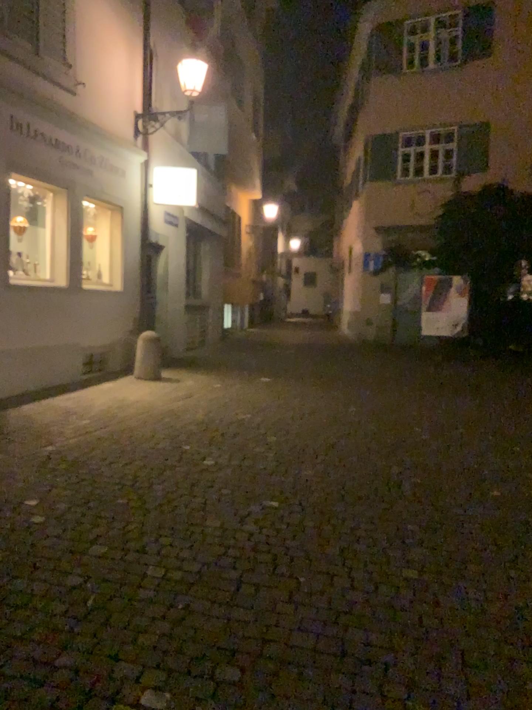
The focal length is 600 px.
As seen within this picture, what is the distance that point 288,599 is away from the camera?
2.87 metres

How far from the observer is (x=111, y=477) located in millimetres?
4270

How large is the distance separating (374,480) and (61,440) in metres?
2.58

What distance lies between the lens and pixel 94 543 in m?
3.28

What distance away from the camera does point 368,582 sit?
121 inches

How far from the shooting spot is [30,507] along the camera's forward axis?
12.0 feet

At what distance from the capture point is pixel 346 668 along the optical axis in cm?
240

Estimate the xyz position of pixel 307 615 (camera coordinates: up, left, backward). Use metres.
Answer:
(-1.24, -0.20, -2.74)

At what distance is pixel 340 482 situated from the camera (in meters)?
4.54

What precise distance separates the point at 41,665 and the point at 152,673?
0.43m

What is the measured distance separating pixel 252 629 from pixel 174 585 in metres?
0.50

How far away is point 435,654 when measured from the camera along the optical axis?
2.53 m

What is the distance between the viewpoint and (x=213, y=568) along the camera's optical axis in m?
3.11

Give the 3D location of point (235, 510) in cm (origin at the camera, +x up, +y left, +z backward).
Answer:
(-106, 19, -387)

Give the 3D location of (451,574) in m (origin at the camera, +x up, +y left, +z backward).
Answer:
(-1.23, -1.01, -3.23)
